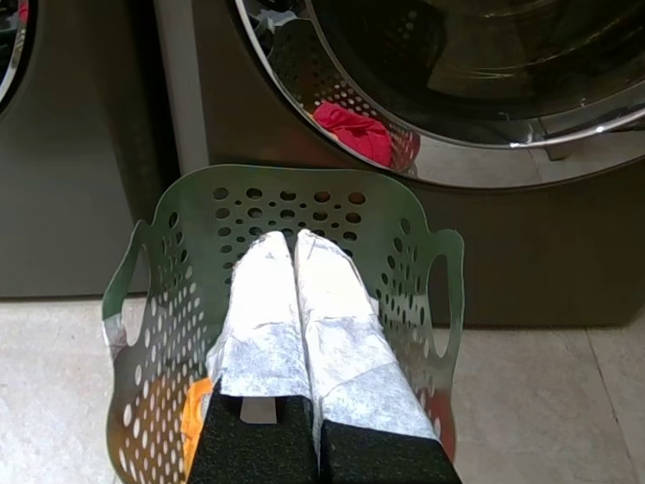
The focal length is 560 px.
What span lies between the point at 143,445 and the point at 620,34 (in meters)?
0.60

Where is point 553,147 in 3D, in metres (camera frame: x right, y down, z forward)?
(0.234, -0.097, 0.617)

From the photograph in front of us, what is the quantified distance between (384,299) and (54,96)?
462 mm

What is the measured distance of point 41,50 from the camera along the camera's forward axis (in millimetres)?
557

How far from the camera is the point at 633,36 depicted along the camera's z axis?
57.5cm

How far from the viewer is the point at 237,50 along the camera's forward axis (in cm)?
54.9

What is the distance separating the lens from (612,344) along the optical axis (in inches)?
35.73

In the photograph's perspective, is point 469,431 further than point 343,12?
Yes

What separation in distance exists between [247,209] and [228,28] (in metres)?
0.23

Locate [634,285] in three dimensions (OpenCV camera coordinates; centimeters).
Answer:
(42.9, 6.2, 83.4)

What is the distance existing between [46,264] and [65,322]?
4.32 inches

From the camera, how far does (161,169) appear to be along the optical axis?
73.1 cm

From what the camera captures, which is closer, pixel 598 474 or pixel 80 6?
pixel 80 6

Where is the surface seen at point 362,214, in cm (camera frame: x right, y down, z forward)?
(4.5, -3.3, 69.0)

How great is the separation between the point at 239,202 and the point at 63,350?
39.5 centimetres

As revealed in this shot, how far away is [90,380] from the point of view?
78.7 centimetres

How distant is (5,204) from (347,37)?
49.8 cm

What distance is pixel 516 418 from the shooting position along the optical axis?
80.8 cm

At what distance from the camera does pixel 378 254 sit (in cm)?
70.7

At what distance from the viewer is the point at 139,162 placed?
0.70m

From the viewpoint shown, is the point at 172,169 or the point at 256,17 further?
the point at 172,169
